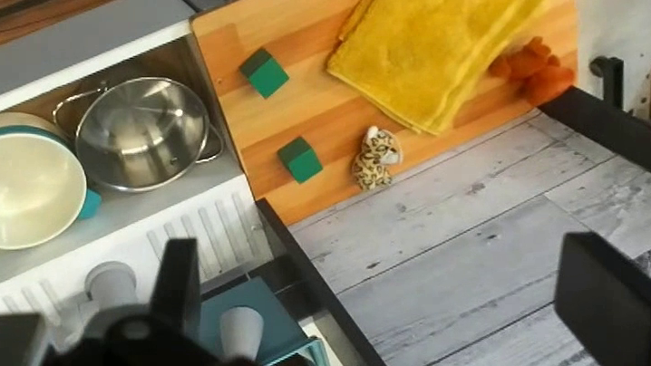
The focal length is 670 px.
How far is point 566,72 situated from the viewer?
70.4cm

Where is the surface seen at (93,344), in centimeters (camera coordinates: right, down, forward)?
(-4.0, 2.8, 11.2)

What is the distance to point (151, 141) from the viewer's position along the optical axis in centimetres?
66.0

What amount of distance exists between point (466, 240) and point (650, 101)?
1147 millimetres

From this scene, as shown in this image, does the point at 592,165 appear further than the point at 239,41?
Yes

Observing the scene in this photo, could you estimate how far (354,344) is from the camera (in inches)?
21.37

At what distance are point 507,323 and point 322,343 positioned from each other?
0.157m

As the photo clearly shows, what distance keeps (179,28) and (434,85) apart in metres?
0.254

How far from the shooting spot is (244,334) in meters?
0.578

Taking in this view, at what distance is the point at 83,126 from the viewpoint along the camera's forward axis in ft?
1.948

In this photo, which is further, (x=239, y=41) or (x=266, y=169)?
(x=266, y=169)

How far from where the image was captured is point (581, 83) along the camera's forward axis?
1473mm

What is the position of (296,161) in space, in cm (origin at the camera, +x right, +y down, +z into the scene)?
(-2.8, -2.1, 64.3)

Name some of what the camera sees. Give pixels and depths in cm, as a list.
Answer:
- wooden countertop (238, 110): 60.8 cm
- folded yellow cloth (440, 15): 63.1 cm
- orange plush toy (536, 72): 69.9 cm
- steel pot (141, 133): 65.1 cm
- green cube (299, 158): 64.2 cm
- leopard-print plush (373, 167): 68.5 cm

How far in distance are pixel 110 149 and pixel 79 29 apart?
4.76 inches

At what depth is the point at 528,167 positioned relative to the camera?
0.716 meters

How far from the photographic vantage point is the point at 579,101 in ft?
2.378
